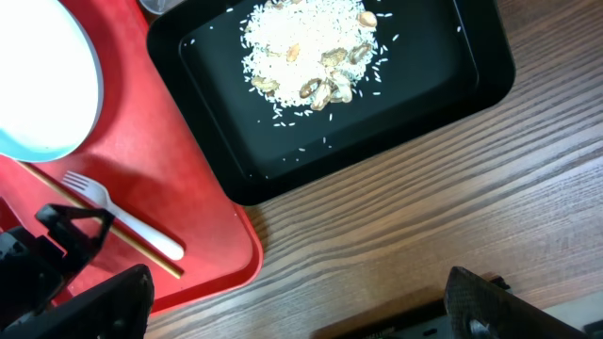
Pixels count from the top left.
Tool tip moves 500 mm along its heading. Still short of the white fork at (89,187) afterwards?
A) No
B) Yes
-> A
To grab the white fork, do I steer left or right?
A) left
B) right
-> A
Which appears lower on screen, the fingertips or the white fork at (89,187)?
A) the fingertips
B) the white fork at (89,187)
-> A
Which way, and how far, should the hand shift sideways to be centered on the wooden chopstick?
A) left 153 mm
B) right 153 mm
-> A
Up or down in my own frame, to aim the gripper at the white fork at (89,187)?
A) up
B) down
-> B
